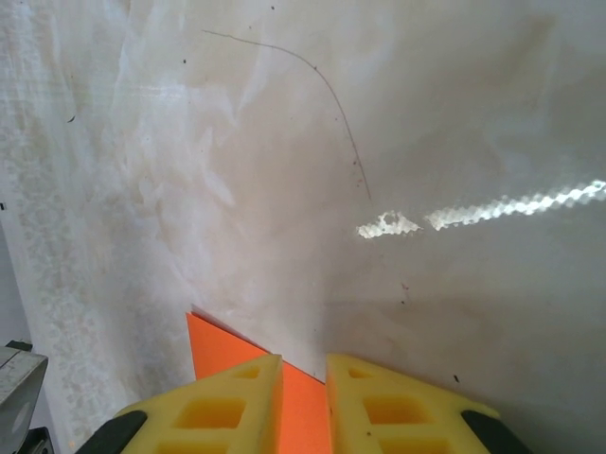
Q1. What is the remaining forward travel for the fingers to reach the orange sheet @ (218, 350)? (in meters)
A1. 0.04 meters

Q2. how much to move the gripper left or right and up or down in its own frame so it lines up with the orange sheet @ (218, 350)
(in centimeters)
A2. left: 3 centimeters; down: 3 centimeters

